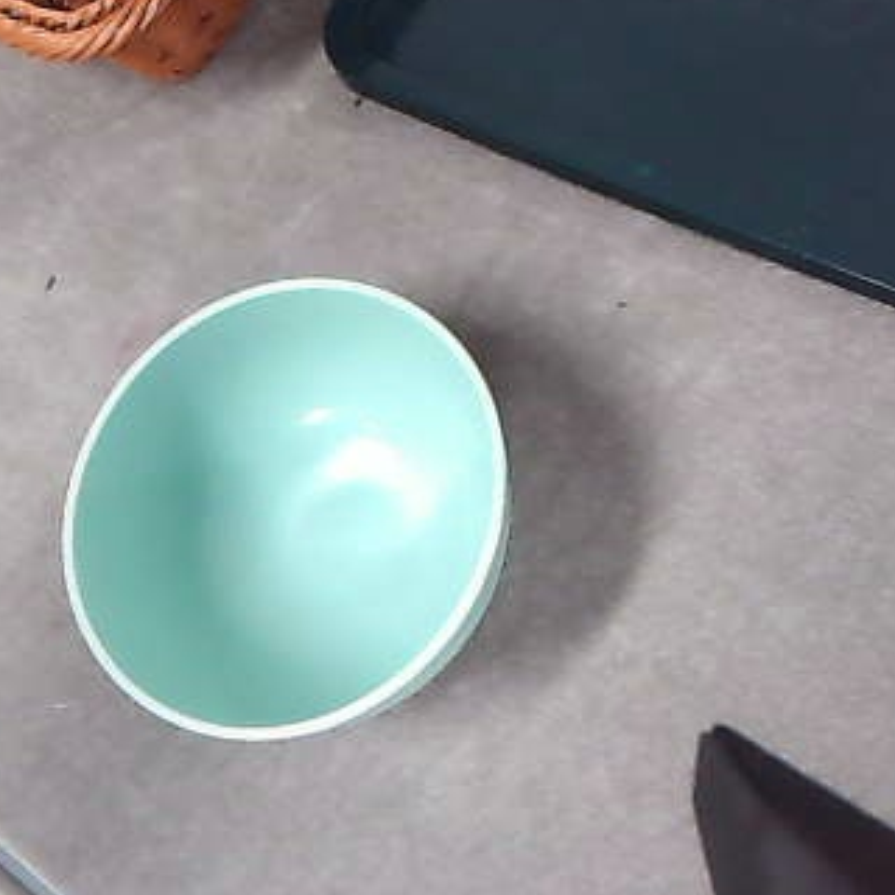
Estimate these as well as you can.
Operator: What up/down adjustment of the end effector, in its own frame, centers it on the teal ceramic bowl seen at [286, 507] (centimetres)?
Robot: down: 7.3 cm
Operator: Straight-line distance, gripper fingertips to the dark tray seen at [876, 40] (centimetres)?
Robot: 30.9 cm
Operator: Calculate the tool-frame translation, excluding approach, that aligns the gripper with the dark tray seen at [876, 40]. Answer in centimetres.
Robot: right: 14.9 cm, up: 5.6 cm
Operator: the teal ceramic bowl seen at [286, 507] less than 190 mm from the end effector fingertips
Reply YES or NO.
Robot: NO
